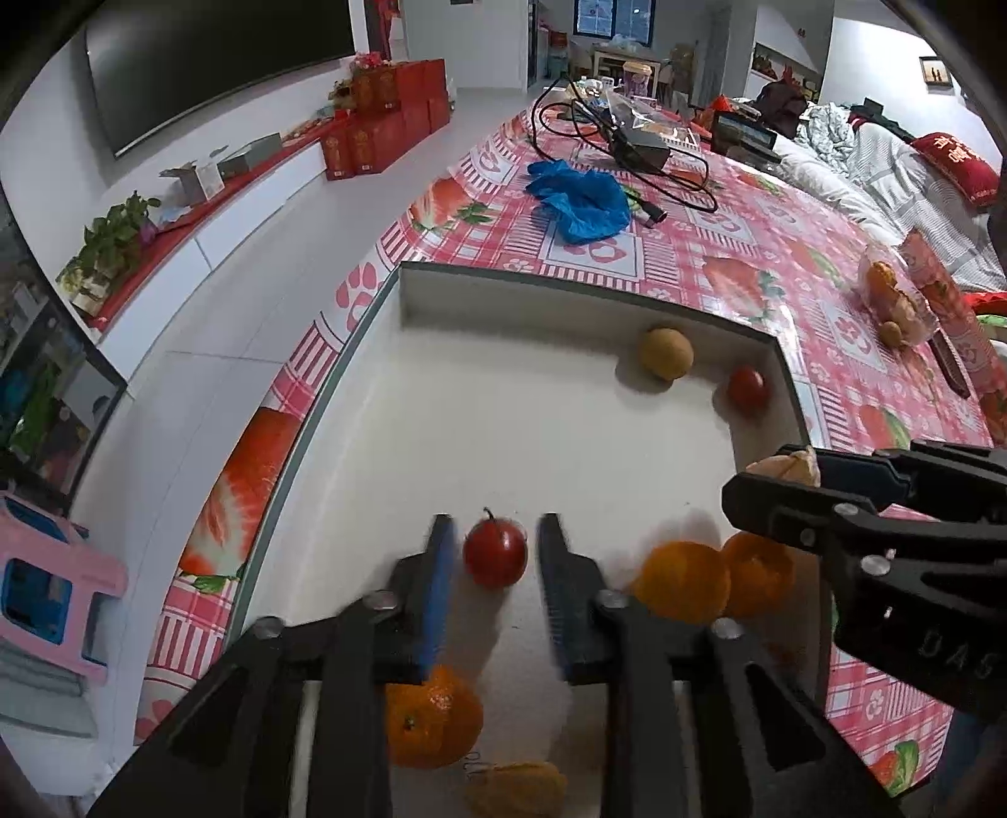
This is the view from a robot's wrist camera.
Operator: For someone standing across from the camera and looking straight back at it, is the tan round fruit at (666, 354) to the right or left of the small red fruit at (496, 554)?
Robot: Left.
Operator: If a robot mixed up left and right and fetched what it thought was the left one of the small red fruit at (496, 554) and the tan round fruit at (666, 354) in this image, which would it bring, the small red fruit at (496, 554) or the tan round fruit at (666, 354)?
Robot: The tan round fruit.
